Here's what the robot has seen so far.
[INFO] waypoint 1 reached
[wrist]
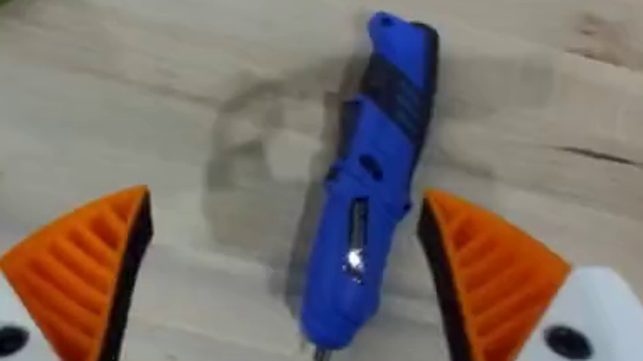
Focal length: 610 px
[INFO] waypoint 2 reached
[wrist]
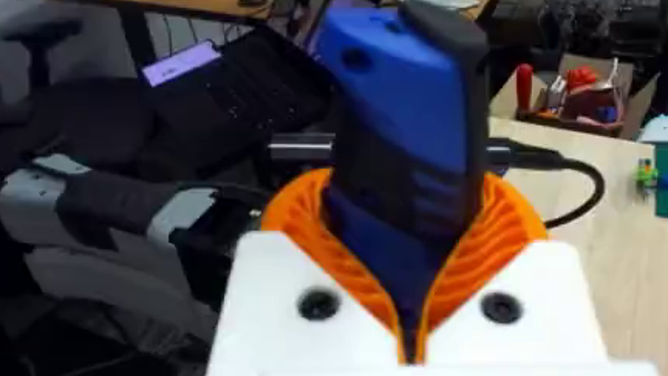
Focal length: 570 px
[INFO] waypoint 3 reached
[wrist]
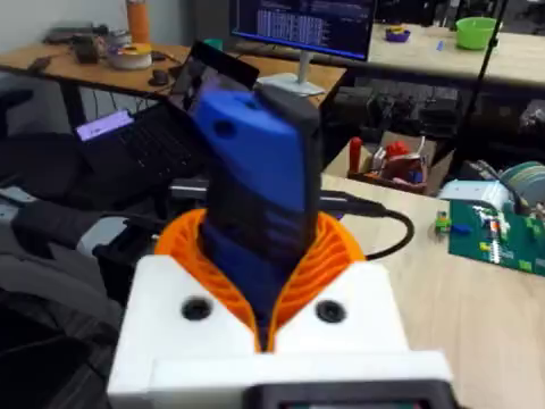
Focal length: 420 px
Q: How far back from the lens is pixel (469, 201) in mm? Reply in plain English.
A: Somewhere near 873 millimeters.
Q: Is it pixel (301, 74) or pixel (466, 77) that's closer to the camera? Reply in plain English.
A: Pixel (301, 74) is nearer.
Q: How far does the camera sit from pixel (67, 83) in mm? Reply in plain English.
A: 1650 millimeters from the camera.
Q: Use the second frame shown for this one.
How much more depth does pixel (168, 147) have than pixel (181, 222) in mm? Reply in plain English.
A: About 1471 millimeters.
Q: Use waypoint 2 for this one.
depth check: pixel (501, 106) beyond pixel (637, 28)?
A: Nope.
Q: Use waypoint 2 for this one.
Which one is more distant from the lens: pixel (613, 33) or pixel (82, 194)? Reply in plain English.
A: Pixel (613, 33) is deeper.
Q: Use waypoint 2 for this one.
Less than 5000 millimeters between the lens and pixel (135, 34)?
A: Yep.
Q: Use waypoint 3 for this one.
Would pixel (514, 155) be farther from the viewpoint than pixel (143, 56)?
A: Yep.
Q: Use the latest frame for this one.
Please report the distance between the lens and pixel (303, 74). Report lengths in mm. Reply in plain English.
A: 1595 millimeters, roughly.
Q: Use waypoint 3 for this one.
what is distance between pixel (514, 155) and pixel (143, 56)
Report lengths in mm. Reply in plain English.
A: I get 1843 millimeters.
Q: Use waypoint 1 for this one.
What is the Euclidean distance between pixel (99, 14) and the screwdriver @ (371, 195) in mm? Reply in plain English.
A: About 203 millimeters, straight-line.
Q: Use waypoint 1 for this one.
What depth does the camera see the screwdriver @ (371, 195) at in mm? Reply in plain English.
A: Somewhere near 363 millimeters.
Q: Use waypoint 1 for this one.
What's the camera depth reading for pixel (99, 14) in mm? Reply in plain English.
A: It's about 373 millimeters away.
